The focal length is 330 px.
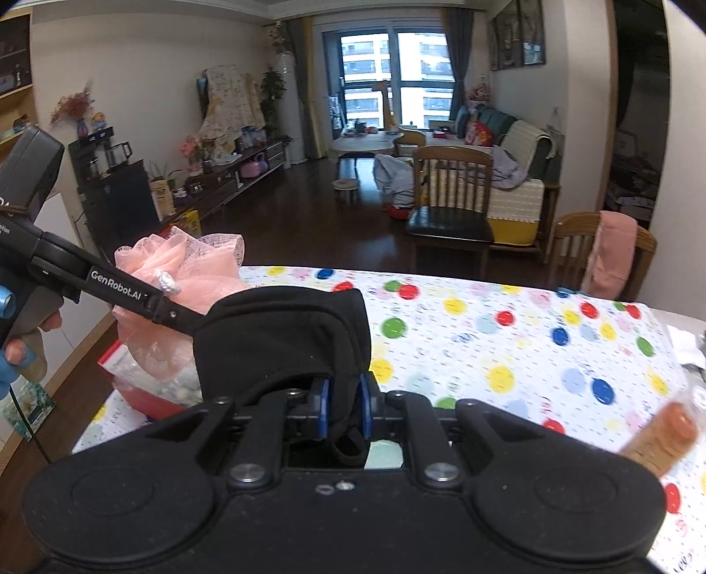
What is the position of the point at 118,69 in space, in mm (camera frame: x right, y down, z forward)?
(-1839, -1883, 1656)

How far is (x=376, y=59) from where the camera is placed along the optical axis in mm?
3867

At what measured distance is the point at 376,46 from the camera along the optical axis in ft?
12.212

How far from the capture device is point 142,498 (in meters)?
0.042

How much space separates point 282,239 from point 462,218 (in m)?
1.455

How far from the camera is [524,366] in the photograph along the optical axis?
17.28 inches

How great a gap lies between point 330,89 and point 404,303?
4.852 metres

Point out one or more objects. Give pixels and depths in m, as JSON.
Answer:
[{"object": "box", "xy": [146, 402], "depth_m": 0.351}, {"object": "polka-dot cloth", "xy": [507, 345], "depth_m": 0.477}]

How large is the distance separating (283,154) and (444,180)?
3.130m

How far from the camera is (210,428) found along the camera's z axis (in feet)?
0.237

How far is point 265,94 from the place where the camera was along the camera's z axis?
3697 mm

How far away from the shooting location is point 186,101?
2.549m

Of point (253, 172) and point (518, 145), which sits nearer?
point (518, 145)

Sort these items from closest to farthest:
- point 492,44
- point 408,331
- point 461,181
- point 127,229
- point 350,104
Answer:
1. point 408,331
2. point 461,181
3. point 127,229
4. point 492,44
5. point 350,104

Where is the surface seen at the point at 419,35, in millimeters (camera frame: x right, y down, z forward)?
(1045, -3772, 3440)

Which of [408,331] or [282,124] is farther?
[282,124]

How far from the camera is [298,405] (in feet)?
0.322

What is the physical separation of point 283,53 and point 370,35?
130.5 centimetres
